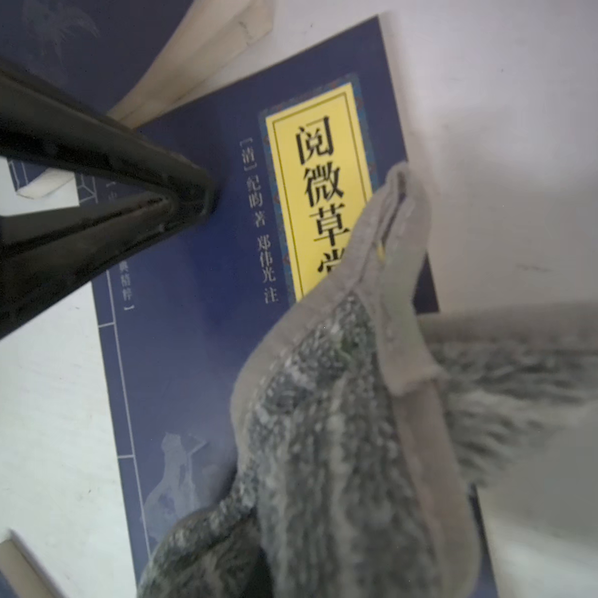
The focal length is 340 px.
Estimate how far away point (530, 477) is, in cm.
10.3
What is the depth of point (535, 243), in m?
0.10
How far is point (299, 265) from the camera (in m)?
0.12
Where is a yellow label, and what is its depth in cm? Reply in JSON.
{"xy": [316, 144], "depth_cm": 11.5}
